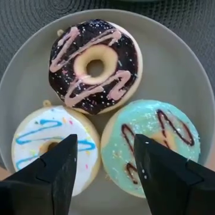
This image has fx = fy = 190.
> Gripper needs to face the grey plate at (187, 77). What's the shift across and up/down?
right: 0.084m, then up: 0.023m
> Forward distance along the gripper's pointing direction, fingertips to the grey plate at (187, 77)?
approximately 0.075m
